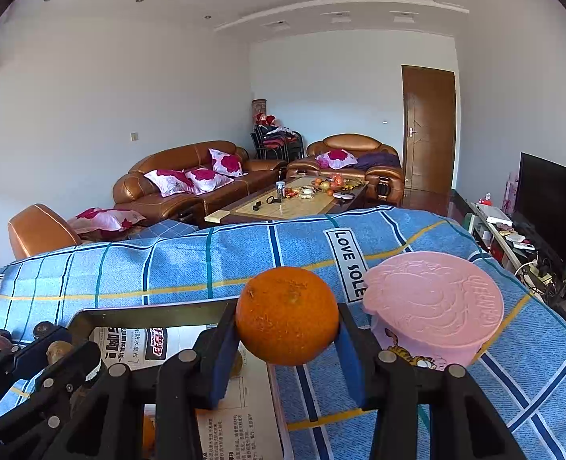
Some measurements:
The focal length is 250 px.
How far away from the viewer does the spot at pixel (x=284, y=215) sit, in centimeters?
142.8 cm
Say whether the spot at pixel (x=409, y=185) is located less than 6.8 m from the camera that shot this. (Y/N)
Y
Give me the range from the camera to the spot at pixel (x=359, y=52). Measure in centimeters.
309.7 cm
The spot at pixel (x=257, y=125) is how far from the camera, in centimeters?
374.3 cm
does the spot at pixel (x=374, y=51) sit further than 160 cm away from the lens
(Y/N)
Y
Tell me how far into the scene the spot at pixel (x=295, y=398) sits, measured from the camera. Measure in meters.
0.154 m
